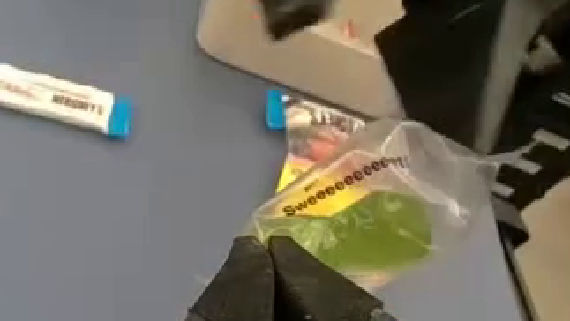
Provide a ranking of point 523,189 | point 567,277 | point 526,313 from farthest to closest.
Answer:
1. point 567,277
2. point 523,189
3. point 526,313

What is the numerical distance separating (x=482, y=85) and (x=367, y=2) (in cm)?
41.3

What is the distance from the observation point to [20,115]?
312 millimetres

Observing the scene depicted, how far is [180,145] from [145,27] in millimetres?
120

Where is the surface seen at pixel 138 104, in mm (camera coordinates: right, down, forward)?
(-96, -36, 365)

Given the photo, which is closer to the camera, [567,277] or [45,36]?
[45,36]

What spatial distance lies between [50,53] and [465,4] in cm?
28.0

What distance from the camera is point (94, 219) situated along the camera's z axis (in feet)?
0.951

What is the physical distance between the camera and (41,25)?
1.222ft

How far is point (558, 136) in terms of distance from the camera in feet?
2.205

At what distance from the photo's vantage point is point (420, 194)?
0.125 m

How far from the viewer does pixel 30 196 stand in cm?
28.0

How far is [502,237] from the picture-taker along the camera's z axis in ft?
1.497

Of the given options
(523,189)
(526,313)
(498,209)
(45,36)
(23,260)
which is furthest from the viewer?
(523,189)

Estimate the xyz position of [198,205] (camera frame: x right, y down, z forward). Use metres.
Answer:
(-0.051, 0.026, 0.331)

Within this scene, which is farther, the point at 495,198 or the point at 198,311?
the point at 495,198

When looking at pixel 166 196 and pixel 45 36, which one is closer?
pixel 166 196

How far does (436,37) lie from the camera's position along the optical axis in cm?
16.6

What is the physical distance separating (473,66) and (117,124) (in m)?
0.238

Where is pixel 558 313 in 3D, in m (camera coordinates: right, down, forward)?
(0.800, 0.454, 1.796)

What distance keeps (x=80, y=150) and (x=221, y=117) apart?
11.0cm

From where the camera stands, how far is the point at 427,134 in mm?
130

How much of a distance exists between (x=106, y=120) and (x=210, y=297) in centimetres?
27.5
